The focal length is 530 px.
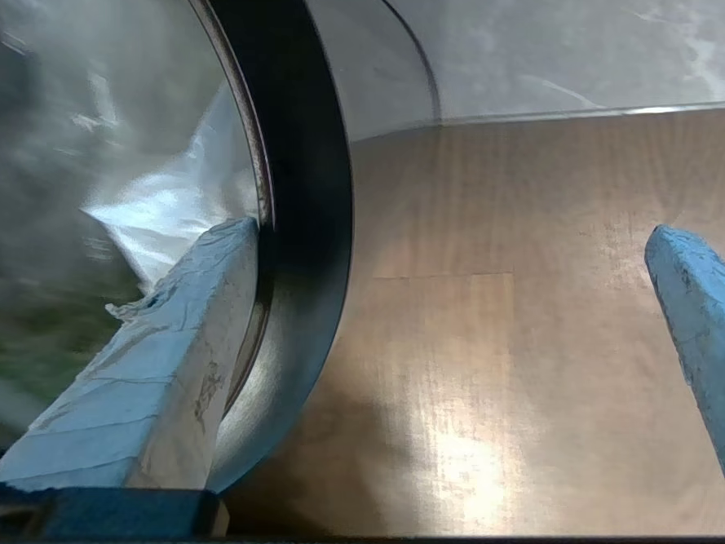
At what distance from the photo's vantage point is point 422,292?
0.458m

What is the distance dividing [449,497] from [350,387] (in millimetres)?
157

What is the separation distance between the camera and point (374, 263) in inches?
18.02

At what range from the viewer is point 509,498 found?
513 millimetres

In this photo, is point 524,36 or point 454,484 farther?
point 454,484

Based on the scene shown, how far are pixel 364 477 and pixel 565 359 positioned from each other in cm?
22.8

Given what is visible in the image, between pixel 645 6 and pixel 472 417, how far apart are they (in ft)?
1.227

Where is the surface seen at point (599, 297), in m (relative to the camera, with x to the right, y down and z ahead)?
(0.206, 0.022, 0.440)

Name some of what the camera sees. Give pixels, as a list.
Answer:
- trash bag [158,212]

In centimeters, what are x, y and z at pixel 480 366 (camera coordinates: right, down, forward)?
(10.8, 8.7, 47.3)

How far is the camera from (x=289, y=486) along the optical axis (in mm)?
534

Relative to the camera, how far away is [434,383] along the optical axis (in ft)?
1.583

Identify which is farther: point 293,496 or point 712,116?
point 293,496

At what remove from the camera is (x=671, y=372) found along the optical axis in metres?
0.456

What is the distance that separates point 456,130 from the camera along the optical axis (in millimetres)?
421

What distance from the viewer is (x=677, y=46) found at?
37.7 centimetres

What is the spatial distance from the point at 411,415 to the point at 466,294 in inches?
5.13
